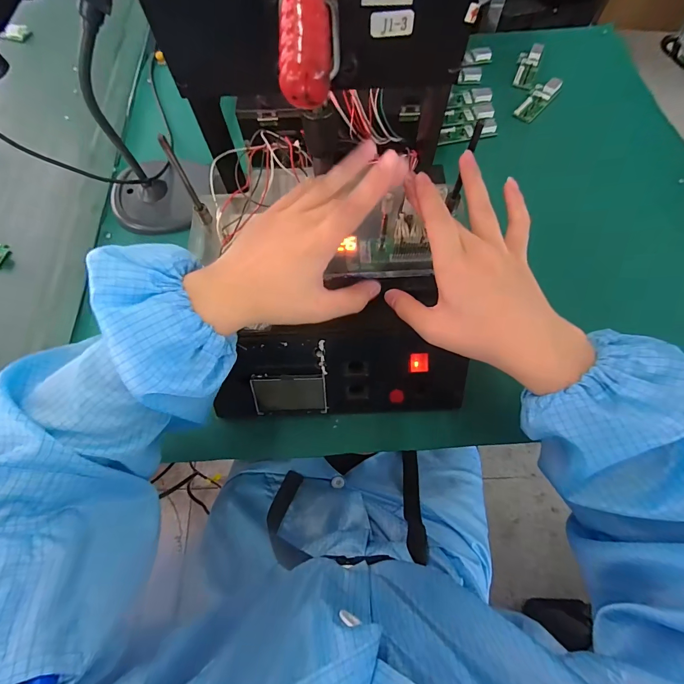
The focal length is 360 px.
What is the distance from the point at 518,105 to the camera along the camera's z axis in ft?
1.804

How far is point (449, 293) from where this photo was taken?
0.832 ft

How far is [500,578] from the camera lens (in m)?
0.956

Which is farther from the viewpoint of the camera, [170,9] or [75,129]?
[75,129]

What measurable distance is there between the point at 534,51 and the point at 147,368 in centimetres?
76.2

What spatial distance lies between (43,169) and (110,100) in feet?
0.508

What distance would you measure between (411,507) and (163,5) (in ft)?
1.844

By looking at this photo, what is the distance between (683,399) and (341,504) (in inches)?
16.11

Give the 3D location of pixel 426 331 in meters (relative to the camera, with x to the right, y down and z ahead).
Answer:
(0.065, -0.008, 0.270)

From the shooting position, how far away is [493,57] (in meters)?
0.589

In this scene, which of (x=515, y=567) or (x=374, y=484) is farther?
(x=515, y=567)

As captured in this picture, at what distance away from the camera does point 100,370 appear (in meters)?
0.229

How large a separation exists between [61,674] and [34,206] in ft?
1.876

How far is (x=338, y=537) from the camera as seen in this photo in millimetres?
438

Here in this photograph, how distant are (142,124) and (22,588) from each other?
2.002ft

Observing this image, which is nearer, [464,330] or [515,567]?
[464,330]

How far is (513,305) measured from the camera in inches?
9.24

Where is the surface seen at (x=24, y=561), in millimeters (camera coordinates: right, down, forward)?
(-175, 121, 196)

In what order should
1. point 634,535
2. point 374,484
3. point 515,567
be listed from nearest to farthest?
point 634,535, point 374,484, point 515,567

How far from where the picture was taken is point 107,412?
22.9 cm

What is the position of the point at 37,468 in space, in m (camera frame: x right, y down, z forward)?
(-0.184, 0.076, 0.215)

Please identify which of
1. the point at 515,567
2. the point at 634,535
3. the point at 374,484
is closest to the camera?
the point at 634,535

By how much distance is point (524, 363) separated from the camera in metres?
0.235
